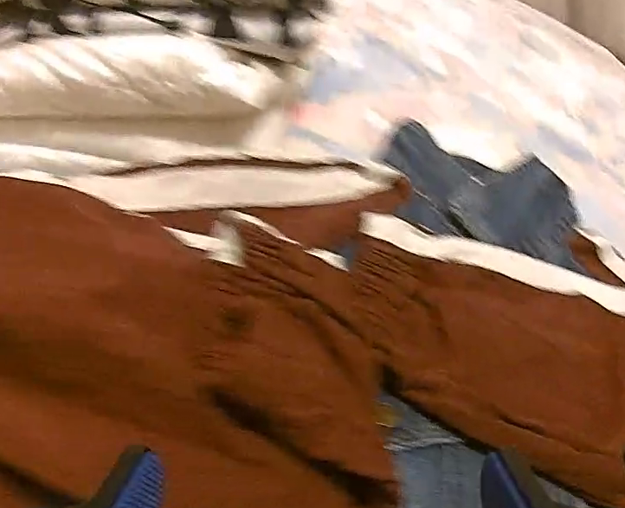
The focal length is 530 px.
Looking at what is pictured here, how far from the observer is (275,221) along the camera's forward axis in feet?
1.196

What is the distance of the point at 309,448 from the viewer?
223mm

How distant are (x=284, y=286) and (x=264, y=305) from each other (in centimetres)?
1.9

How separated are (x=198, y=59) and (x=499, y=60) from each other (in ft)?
2.327

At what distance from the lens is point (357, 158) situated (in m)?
0.473

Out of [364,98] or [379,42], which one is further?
[379,42]

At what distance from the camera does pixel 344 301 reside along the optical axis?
0.994ft

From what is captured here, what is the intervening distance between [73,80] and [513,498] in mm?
346

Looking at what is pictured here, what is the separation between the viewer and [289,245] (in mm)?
327

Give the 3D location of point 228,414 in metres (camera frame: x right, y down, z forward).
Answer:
(-0.038, 0.071, 0.230)

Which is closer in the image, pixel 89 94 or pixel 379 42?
pixel 89 94

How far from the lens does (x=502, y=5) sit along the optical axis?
4.219 feet

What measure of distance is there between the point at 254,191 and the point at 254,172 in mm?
16

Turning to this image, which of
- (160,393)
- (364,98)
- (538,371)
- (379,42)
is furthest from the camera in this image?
(379,42)

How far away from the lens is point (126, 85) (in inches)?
12.88

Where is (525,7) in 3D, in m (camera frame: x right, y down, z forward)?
(0.618, -0.743, 1.370)

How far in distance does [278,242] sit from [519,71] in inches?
28.87

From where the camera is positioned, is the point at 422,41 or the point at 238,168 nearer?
the point at 238,168

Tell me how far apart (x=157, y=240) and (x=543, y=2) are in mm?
1618

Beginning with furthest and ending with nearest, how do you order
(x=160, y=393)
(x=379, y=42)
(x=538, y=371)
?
(x=379, y=42) → (x=538, y=371) → (x=160, y=393)

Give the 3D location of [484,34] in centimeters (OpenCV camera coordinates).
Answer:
(34.3, -45.5, 98.5)

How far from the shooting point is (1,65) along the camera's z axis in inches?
12.29

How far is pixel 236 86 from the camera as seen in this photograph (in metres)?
0.340
